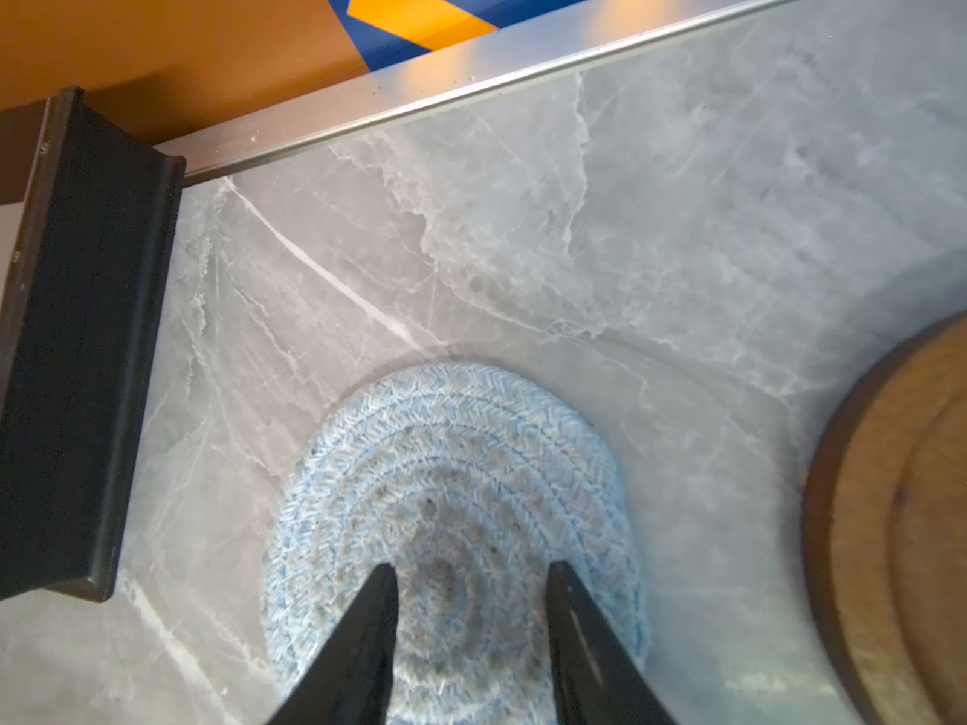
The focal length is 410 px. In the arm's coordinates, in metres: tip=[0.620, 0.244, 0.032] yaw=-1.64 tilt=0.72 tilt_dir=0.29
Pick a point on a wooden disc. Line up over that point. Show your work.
Wooden disc: at (947, 521)
Going straight down, the gripper lands at: (484, 574)
Gap right in the image ≈ 0.093 m
Gap up in the image ≈ 0.017 m
Image right, in the arm's axes = (cos(yaw), sin(yaw)) = (cos(-1.64), sin(-1.64)) = (-0.069, -0.998)
Image up, in the arm's axes = (-sin(yaw), cos(yaw)) = (0.998, -0.069)
Move = gap right * image right + gap up * image up = 0.093 * (-0.069, -0.998) + 0.017 * (0.998, -0.069) = (0.011, -0.094) m
Goal = tip + move = (0.620, 0.244) + (0.011, -0.094) = (0.631, 0.150) m
Length of the move = sqrt(0.011^2 + (-0.094)^2) = 0.095 m
Lined up already (within 0.02 m)? 0.095 >= 0.02, so no
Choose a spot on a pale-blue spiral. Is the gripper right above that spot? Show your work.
Pale-blue spiral: at (449, 502)
Going straight down, the gripper lands at: (484, 574)
Gap right in the image ≈ -0.010 m
Gap up in the image ≈ 0.015 m
Image right, in the arm's axes = (cos(yaw), sin(yaw)) = (cos(-1.64), sin(-1.64)) = (-0.069, -0.998)
Image up, in the arm's axes = (-sin(yaw), cos(yaw)) = (0.998, -0.069)
Move = gap right * image right + gap up * image up = -0.010 * (-0.069, -0.998) + 0.015 * (0.998, -0.069) = (0.016, 0.009) m
Goal = tip + move = (0.620, 0.244) + (0.016, 0.009) = (0.636, 0.253) m
Length of the move = sqrt(0.016^2 + 0.009^2) = 0.018 m
Lined up (within 0.02 m)? 0.018 < 0.02, so yes
